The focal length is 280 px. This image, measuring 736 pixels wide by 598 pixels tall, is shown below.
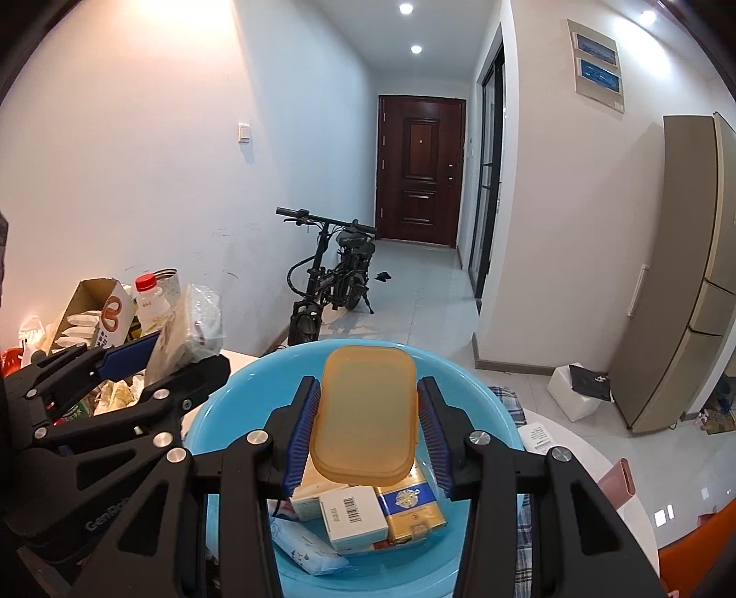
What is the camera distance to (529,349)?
1436 millimetres

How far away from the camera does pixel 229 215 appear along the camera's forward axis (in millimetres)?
1102

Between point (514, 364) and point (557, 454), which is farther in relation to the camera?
point (514, 364)

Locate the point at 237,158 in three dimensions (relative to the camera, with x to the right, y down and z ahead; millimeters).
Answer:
(-589, -686, 1048)

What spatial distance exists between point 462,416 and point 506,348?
1601 millimetres

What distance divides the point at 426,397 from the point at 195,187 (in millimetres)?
1144

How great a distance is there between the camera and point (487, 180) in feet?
7.14

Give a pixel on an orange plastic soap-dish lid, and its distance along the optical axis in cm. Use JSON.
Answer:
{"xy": [366, 414], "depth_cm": 10.2}

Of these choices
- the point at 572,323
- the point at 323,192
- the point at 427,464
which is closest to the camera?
the point at 427,464

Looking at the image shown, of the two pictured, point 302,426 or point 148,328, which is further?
point 148,328

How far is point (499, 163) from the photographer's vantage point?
72.59 inches

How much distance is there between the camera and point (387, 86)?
2901mm

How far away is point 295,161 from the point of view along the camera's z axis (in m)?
1.54

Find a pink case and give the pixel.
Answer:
[621,479]

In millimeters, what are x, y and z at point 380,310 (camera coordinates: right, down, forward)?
(96, 2, 2191)

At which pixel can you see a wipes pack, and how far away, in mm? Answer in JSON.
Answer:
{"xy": [304, 548], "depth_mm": 175}

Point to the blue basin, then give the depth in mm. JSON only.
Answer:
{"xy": [221, 414], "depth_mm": 241}

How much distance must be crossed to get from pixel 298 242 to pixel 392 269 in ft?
4.55

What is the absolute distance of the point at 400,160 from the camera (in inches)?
133.55

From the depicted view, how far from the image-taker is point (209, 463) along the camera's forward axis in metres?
0.06

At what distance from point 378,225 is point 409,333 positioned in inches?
94.02
